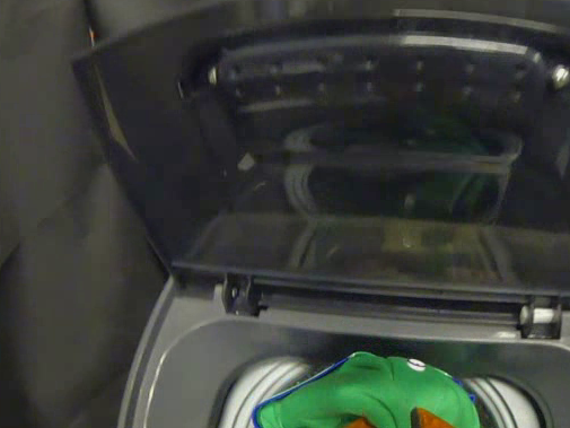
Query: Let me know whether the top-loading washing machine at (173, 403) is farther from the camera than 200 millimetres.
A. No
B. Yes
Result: B.
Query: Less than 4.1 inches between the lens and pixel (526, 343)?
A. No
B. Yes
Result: A.
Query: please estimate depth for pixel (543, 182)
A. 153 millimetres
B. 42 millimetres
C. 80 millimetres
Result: A.
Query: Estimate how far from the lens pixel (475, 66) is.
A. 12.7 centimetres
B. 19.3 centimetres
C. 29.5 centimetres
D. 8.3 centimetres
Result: A.
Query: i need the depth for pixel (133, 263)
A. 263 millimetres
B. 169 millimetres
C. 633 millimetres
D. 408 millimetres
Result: C.
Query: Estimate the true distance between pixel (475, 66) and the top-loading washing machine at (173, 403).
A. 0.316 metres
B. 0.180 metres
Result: A.
